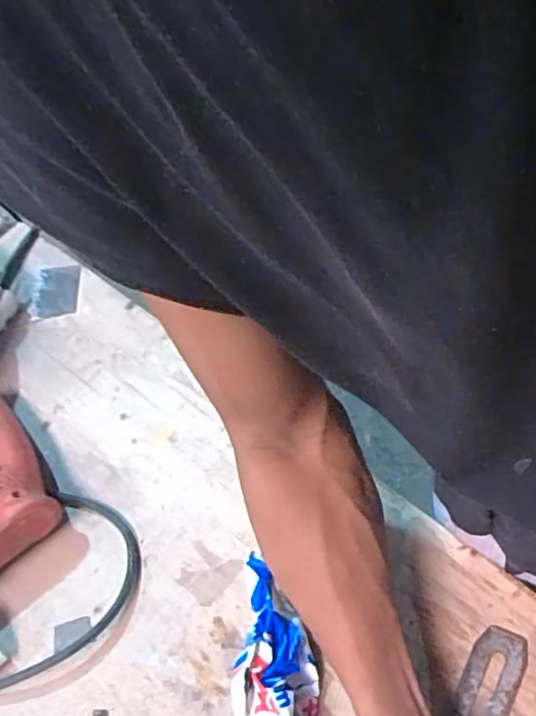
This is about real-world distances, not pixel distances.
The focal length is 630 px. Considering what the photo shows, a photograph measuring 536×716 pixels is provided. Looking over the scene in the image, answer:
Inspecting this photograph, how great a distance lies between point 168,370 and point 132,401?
0.046m

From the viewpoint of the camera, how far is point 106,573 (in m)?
0.555

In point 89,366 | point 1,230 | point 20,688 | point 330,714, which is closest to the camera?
point 330,714

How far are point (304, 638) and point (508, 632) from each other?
6.43 inches

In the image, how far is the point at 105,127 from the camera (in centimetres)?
26.8

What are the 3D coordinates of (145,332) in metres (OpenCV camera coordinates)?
(-0.118, -0.014, 0.699)

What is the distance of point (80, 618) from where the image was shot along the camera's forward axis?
1.757 ft

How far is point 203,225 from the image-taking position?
295 millimetres

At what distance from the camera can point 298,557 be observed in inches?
16.23

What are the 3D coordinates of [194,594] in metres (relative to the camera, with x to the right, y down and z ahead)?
(-0.063, 0.204, 0.526)

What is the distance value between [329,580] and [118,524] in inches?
9.49

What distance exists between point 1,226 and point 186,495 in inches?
16.20

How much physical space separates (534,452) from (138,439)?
0.395 m

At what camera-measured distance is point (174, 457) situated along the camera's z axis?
0.606 meters

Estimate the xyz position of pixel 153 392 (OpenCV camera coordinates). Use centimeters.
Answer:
(-10.7, 4.3, 65.6)

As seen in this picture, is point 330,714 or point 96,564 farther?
point 96,564

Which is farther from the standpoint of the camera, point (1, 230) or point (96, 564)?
point (1, 230)

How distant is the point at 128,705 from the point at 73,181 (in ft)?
1.294

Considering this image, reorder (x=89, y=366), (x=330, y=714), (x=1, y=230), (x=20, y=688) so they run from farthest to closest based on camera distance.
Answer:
(x=1, y=230) > (x=89, y=366) > (x=20, y=688) > (x=330, y=714)

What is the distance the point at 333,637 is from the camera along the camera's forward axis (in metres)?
0.393

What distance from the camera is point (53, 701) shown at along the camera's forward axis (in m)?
0.499

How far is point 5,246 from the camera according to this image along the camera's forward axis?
791 millimetres

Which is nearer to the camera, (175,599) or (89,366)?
(175,599)
